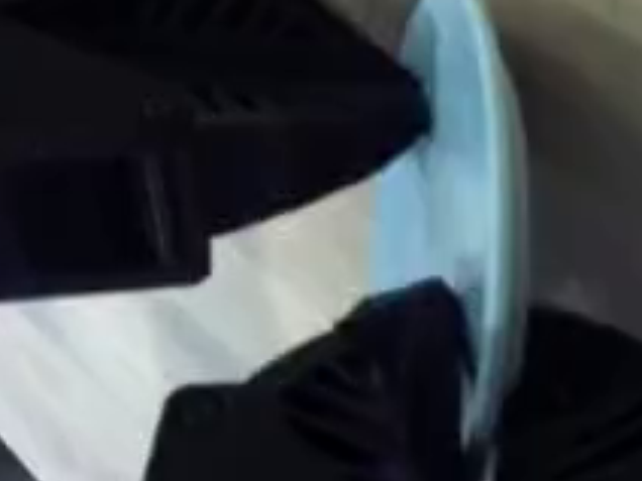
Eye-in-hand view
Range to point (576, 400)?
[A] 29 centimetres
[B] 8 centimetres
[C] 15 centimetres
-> C
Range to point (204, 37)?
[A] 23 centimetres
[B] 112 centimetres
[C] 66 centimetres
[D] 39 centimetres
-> A
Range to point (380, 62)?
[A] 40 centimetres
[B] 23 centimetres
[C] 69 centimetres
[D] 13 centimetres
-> B
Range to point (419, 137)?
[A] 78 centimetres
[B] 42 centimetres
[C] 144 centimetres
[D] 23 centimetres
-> D
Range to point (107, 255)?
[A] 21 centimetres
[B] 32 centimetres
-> A
